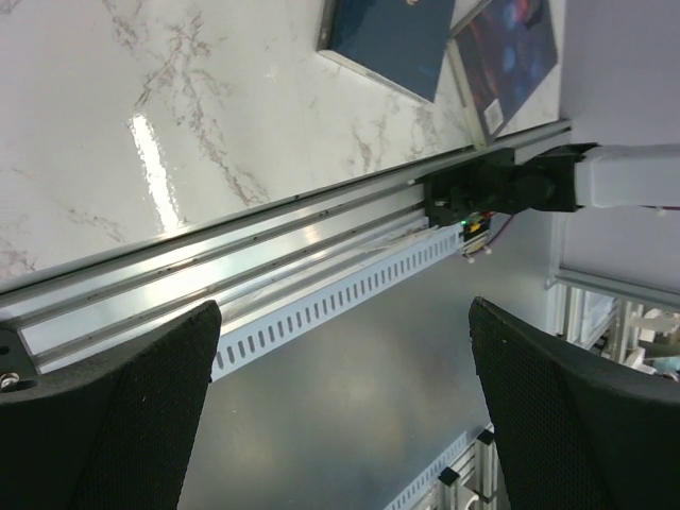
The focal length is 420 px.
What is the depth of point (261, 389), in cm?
41.0
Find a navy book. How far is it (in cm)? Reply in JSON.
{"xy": [393, 41], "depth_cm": 40.0}
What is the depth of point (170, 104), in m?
0.30
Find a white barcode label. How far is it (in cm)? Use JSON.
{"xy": [494, 112], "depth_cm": 53.8}
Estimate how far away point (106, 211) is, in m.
0.29
